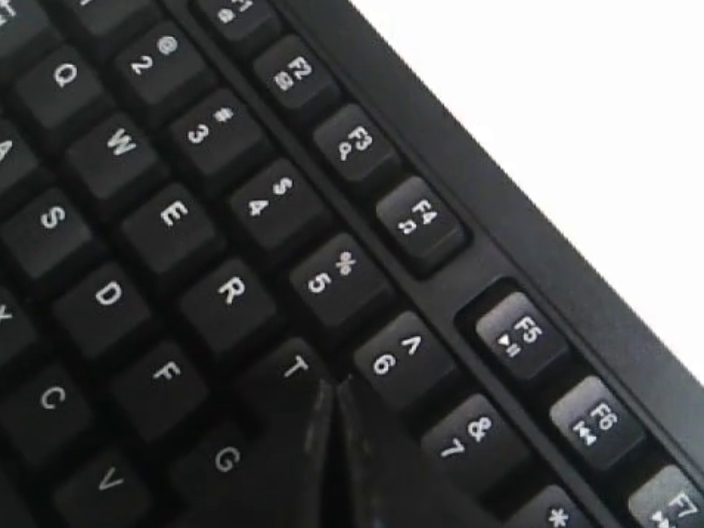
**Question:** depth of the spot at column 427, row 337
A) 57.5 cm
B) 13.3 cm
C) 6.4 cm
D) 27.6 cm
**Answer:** B) 13.3 cm

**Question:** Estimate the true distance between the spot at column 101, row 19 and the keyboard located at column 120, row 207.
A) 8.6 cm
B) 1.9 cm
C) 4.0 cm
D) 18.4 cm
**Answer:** C) 4.0 cm

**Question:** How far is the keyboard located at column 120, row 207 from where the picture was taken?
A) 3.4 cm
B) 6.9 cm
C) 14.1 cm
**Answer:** C) 14.1 cm

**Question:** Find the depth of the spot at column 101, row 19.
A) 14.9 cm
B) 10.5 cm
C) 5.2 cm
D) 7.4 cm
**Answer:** A) 14.9 cm

